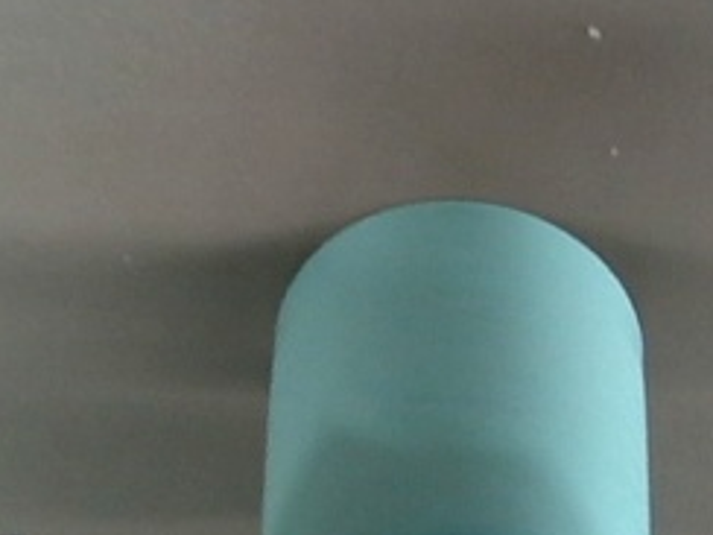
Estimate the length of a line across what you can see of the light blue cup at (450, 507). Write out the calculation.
Real span ≈ 6.0 cm
Edge pixels: (264, 507), (647, 507)
Span in pixels = 647 − 264 = 383 px
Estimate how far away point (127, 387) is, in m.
0.234
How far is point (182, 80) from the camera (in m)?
0.206
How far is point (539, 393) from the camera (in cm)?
17.6
